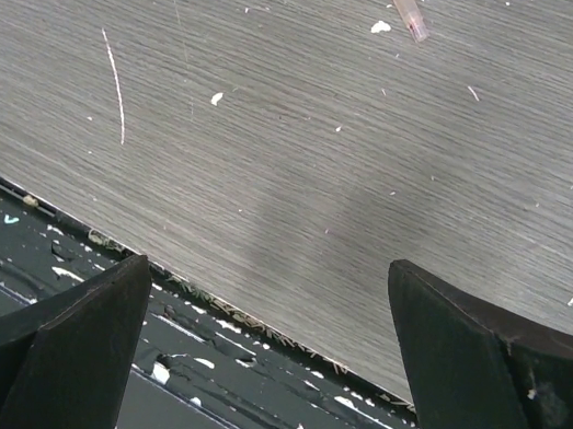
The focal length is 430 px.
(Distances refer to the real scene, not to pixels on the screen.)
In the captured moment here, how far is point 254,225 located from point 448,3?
170 millimetres

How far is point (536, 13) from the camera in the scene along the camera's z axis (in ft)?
0.77

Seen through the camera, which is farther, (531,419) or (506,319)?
(506,319)

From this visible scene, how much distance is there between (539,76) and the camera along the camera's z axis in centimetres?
23.5

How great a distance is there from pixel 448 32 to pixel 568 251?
137mm

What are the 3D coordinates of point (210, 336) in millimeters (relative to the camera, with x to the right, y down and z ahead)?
(-49, 79, 277)

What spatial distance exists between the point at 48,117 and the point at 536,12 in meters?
0.31

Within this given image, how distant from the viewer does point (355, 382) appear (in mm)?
261

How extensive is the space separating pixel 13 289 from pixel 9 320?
259 mm

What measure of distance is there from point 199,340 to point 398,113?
18.7 centimetres

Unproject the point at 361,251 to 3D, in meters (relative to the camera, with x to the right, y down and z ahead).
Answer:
(0.044, 0.022, 0.256)

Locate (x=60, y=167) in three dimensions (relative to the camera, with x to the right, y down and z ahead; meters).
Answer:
(-0.159, -0.033, 0.296)

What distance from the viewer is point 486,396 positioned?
0.271ft

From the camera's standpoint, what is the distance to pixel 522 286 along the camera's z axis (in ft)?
0.79

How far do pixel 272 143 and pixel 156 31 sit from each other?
11.0cm

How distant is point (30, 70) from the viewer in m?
0.30

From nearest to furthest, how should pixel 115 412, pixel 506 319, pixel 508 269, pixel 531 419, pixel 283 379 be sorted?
pixel 531 419, pixel 506 319, pixel 115 412, pixel 508 269, pixel 283 379

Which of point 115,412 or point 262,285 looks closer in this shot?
point 115,412

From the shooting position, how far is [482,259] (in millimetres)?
243

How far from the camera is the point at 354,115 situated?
25.5 cm

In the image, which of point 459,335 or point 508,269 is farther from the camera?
point 508,269

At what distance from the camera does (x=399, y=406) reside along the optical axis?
10.06 inches

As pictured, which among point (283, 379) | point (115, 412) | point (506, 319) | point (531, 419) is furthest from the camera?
point (283, 379)
